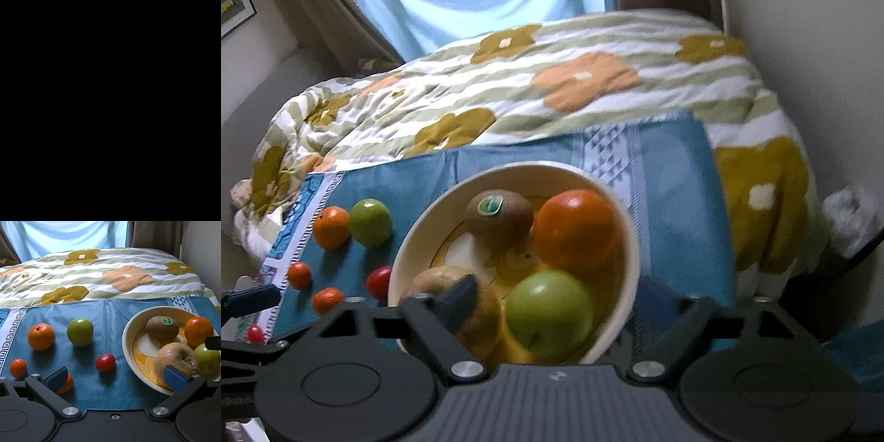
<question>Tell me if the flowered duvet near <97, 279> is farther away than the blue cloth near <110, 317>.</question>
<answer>yes</answer>
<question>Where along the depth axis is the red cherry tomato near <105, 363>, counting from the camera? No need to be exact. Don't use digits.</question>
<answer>twenty-four centimetres</answer>
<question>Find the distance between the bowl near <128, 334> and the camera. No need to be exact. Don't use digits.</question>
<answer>twenty-seven centimetres</answer>
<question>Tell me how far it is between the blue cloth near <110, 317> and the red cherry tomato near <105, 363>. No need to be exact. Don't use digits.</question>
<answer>thirteen centimetres</answer>
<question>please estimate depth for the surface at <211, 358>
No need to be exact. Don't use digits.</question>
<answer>twenty centimetres</answer>
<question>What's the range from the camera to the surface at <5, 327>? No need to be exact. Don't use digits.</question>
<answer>thirty-four centimetres</answer>
